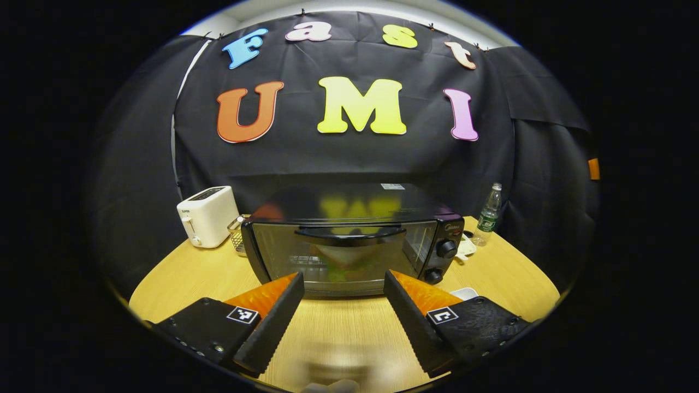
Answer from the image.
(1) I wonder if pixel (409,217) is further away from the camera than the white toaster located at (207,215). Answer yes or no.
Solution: no
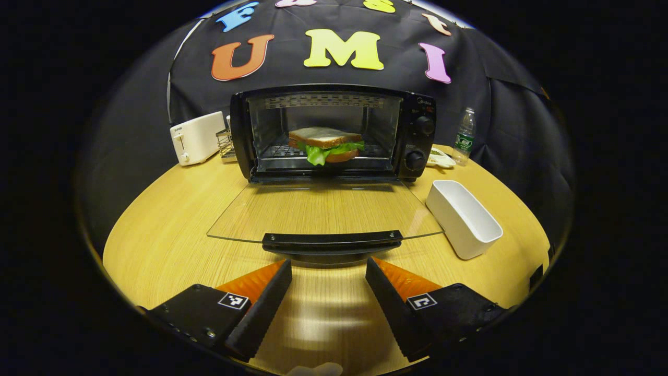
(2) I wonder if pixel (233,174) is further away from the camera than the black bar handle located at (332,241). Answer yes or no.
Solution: yes
